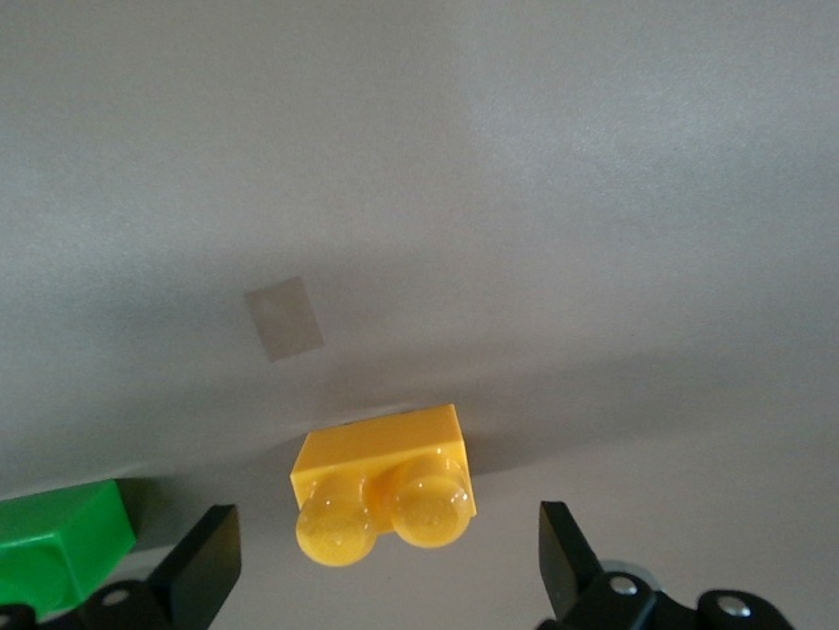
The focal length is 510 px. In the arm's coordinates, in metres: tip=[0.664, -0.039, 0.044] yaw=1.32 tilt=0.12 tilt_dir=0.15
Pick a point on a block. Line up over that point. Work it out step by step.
Block: at (371, 478)
Where the gripper would land: (392, 491)
Gap right in the image ≈ -0.007 m
Gap up in the image ≈ -0.001 m
Image right, in the arm's axes = (cos(yaw), sin(yaw)) = (cos(1.32), sin(1.32)) = (0.248, 0.969)
Image up, in the arm's axes = (-sin(yaw), cos(yaw)) = (-0.969, 0.248)
Move = gap right * image right + gap up * image up = -0.007 * (0.248, 0.969) + (-0.001) * (-0.969, 0.248) = (-0.001, -0.007) m
Goal = tip + move = (0.664, -0.039) + (-0.001, -0.007) = (0.663, -0.046) m
Distance to move = sqrt((-0.001)^2 + (-0.007)^2) = 0.007 m
Lined up to begin with (within 0.02 m)? 0.007 < 0.02, so yes
